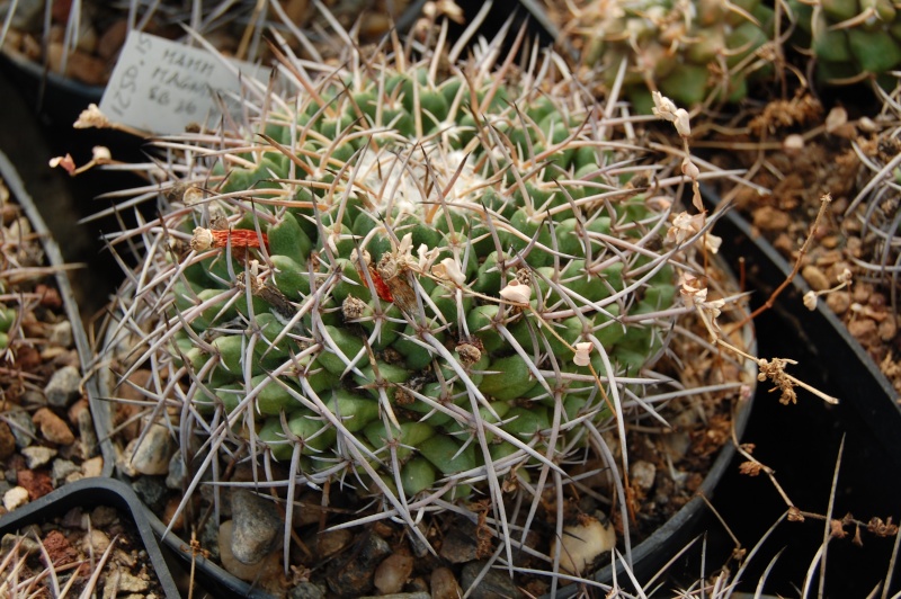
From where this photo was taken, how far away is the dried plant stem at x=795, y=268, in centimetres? 24.0 centimetres
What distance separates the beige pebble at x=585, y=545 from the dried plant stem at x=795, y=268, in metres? 0.065 metres
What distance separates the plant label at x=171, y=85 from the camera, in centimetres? 29.6 centimetres
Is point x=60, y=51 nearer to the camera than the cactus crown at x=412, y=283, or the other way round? the cactus crown at x=412, y=283
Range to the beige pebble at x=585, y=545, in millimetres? 246 millimetres
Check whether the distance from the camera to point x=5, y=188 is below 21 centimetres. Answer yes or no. no
